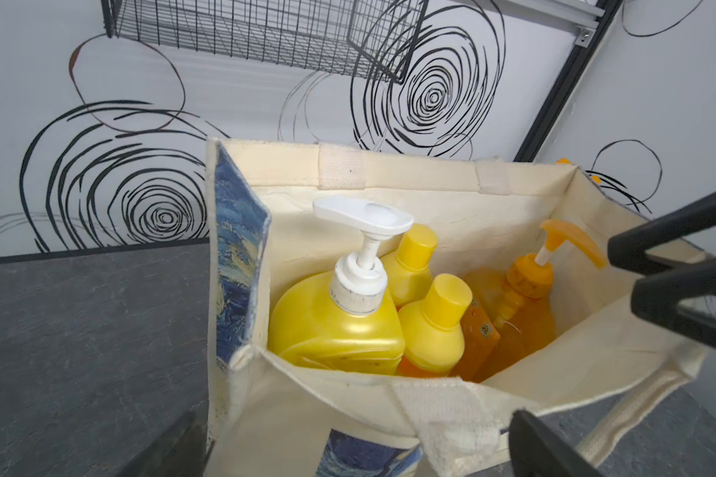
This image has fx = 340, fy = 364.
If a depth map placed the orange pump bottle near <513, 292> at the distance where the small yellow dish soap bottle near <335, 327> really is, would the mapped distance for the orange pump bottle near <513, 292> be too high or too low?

too low

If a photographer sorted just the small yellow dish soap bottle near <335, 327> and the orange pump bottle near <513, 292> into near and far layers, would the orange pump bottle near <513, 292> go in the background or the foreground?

the background

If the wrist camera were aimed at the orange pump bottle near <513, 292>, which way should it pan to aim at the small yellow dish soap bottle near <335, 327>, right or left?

left

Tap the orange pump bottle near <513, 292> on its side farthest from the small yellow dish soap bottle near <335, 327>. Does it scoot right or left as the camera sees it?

left

